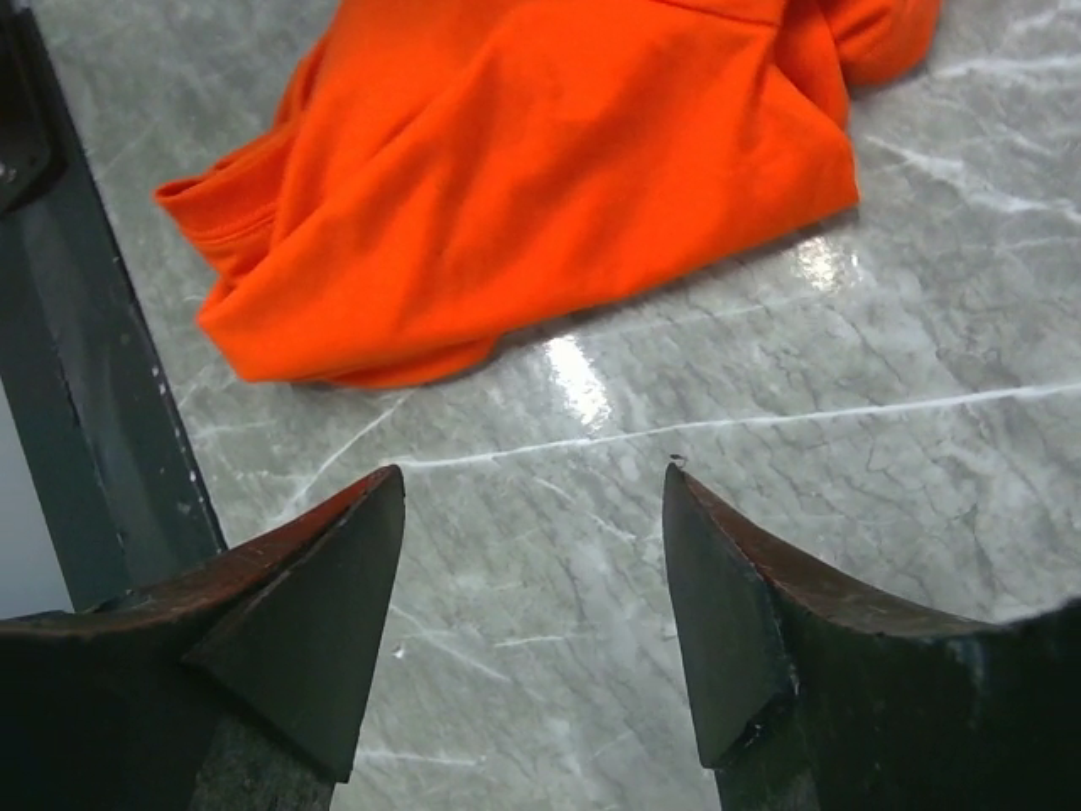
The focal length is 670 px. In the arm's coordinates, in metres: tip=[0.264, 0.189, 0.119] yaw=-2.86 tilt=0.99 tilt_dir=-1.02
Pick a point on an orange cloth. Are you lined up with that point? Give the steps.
Orange cloth: at (475, 169)
Spot straight below the gripper: (654, 466)
Offset right in the picture ≈ -0.048 m
Offset up in the picture ≈ 0.102 m
Picture right, in the arm's axes = (cos(yaw), sin(yaw)) = (cos(-2.86), sin(-2.86)) = (-0.961, -0.278)
Picture up, in the arm's axes = (-sin(yaw), cos(yaw)) = (0.278, -0.961)
Move = offset right · picture right + offset up · picture up = -0.048 · (-0.961, -0.278) + 0.102 · (0.278, -0.961) = (0.074, -0.085) m
New position = tip + move = (0.264, 0.189) + (0.074, -0.085) = (0.338, 0.104) m
Distance to move = √(0.074² + (-0.085)²) = 0.113 m
Lined up (within 0.02 m)? 0.113 ≥ 0.02, so no
